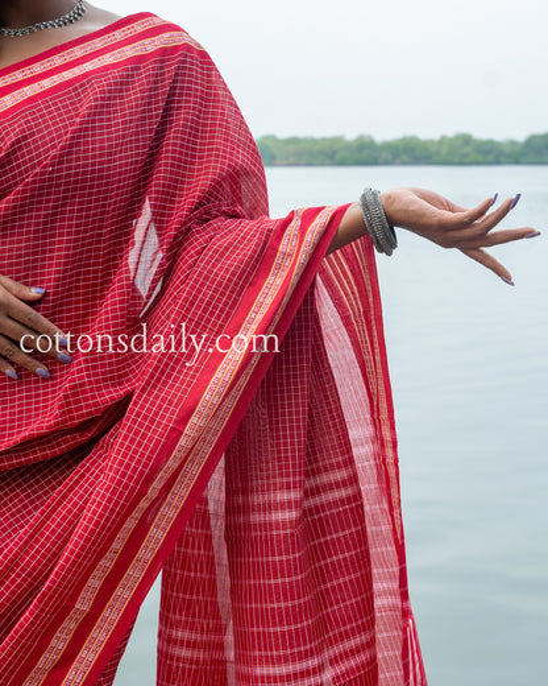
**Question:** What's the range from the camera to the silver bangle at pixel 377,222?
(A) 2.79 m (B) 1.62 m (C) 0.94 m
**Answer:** (B)

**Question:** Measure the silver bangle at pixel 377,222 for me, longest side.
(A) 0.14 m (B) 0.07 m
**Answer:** (B)

